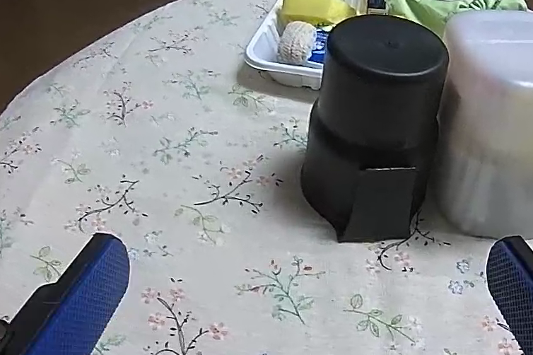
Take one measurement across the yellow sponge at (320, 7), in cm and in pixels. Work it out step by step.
Real span: about 6.8 cm
Edge pixels: (278, 10), (349, 5)
Apparent span = sqrt((349 - 278)^2 + (10 - 5)^2) = 71 px
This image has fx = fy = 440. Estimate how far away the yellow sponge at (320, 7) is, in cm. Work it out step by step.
Distance = focal length * real span / apparent span = 440 * 6.8 / 71 = 42.1 cm
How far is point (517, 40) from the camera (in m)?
0.227
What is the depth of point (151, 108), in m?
0.353
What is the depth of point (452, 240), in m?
0.263
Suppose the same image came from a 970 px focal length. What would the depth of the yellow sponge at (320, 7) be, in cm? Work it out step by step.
Distance = focal length * real span / apparent span = 970 * 6.8 / 71 = 92.9 cm
